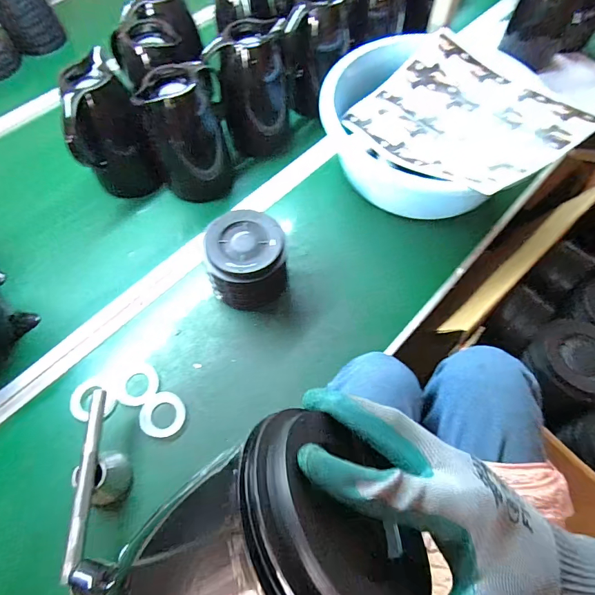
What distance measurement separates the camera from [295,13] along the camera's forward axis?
0.66 m

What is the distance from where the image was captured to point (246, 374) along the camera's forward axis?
0.56 metres

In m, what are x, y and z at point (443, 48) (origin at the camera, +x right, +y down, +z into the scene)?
(0.269, -0.458, 0.710)

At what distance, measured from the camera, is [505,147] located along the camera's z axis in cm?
61.9

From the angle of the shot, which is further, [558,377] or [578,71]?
[578,71]

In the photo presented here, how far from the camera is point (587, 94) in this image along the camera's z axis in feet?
2.77

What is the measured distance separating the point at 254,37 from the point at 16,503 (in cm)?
81.8

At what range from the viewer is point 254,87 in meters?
0.68

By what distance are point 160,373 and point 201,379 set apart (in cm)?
6.1

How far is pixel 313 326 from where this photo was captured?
1.916ft

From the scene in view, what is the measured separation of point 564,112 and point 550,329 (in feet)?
1.17

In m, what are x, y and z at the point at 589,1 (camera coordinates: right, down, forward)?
(0.615, -0.623, 0.812)

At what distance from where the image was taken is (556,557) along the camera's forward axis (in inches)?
7.59

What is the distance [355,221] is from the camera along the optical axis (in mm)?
692

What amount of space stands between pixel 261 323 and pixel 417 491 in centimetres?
42.8

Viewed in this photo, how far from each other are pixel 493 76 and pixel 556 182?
0.75 metres

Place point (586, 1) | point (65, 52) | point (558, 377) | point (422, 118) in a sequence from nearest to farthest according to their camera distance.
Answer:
1. point (558, 377)
2. point (422, 118)
3. point (586, 1)
4. point (65, 52)

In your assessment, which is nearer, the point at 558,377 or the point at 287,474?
the point at 287,474

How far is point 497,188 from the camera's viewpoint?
0.53m

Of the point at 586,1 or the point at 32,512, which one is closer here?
the point at 32,512

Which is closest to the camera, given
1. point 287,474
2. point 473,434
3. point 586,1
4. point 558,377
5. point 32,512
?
point 287,474

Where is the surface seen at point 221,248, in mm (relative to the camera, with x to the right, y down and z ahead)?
(-109, -70, 550)

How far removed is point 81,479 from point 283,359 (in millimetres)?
285
